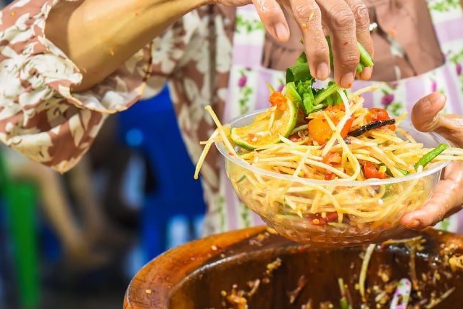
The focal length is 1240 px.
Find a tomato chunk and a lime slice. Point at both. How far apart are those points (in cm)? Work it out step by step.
Tomato chunk: pixel (324, 128), depth ≈ 87.9 cm
Lime slice: pixel (267, 127), depth ≈ 90.7 cm
Difference in the image plane ≈ 4.3 cm
Depth difference = 90.7 - 87.9 = 2.8 cm
Total distance = √(difference in the image plane² + depth difference²) = √(4.3² + 2.8²) = 5.1 cm
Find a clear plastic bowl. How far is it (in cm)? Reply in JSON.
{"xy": [357, 197], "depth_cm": 83.4}
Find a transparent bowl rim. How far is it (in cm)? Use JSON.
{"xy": [336, 180], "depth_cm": 82.0}
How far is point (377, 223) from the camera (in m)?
0.85
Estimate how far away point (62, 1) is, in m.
1.00
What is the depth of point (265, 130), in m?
0.90
